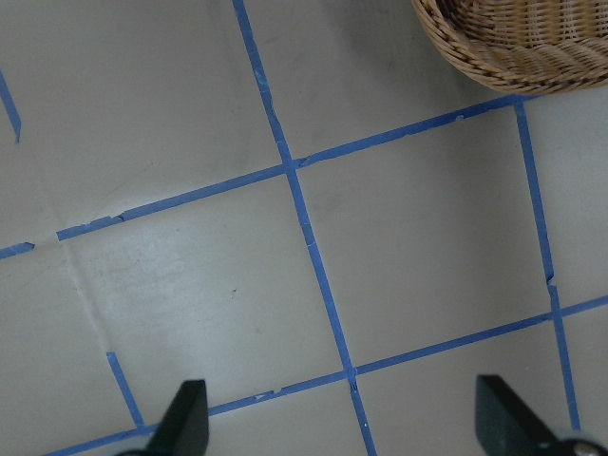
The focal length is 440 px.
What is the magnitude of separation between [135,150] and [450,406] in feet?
1.451

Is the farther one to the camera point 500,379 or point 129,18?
point 129,18

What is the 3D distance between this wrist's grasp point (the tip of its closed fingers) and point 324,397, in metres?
0.365

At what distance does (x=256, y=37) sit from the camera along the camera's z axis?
418 mm

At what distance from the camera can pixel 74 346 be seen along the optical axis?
0.481 meters

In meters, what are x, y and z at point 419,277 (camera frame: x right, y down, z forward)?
(0.121, 0.053, 0.472)

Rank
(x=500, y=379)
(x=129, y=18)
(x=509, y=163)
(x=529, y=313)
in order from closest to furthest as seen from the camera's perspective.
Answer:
(x=500, y=379)
(x=129, y=18)
(x=509, y=163)
(x=529, y=313)

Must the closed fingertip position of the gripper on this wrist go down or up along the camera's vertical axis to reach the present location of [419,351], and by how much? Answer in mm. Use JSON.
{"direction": "down", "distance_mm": 79}

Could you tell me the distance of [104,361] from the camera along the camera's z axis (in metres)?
0.485

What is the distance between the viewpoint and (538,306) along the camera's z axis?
48.2cm

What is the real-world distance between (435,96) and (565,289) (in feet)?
0.832

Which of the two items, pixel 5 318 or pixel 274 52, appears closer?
pixel 274 52

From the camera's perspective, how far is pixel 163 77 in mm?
423

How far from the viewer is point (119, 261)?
18.14 inches

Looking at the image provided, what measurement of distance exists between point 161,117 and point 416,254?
29.3 centimetres

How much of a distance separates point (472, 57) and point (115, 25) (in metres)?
0.323

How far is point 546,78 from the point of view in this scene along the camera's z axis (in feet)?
1.201

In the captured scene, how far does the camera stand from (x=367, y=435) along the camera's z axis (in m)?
0.512

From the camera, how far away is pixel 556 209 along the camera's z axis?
0.459 meters

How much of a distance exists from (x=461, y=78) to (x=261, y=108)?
196 millimetres

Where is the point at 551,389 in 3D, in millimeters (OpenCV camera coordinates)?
(282, 186, 505)

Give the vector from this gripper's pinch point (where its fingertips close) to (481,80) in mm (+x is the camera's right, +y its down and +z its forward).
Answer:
(135, -181, 209)

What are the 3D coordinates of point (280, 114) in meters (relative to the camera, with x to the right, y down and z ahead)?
(-0.025, -0.111, 0.433)

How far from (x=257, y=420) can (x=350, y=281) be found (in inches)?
7.67

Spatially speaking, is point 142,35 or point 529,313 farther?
point 529,313

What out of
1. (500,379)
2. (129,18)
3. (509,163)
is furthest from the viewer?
(509,163)

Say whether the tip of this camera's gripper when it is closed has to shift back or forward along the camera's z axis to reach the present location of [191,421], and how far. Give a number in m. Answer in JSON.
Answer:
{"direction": "back", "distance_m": 0.033}
